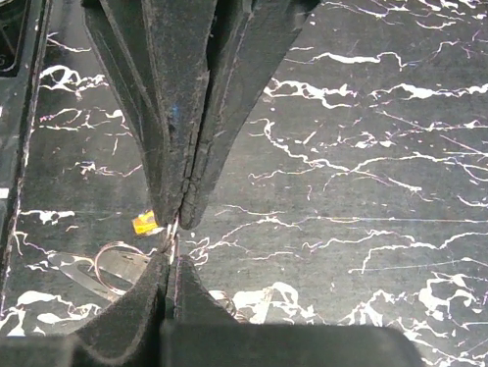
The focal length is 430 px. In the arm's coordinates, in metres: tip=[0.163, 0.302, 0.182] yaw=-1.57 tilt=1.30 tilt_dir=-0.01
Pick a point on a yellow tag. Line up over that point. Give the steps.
Yellow tag: at (144, 224)
Going straight down, the gripper lands at: (173, 336)
Gap right in the image ≈ -0.023 m
Gap up in the image ≈ 0.084 m
Image right, in the arm's axes = (cos(yaw), sin(yaw)) = (cos(-1.57), sin(-1.57)) = (0.001, -1.000)
Image up, in the arm's axes = (-sin(yaw), cos(yaw)) = (1.000, 0.001)
Move = gap right × image right + gap up × image up = -0.023 × (0.001, -1.000) + 0.084 × (1.000, 0.001) = (0.084, 0.023) m
New position = tip + move = (0.163, 0.302) + (0.084, 0.023) = (0.247, 0.325) m
Length of the move = √(0.084² + 0.023²) = 0.087 m
Lined up to begin with (within 0.02 m)? 0.087 ≥ 0.02, so no
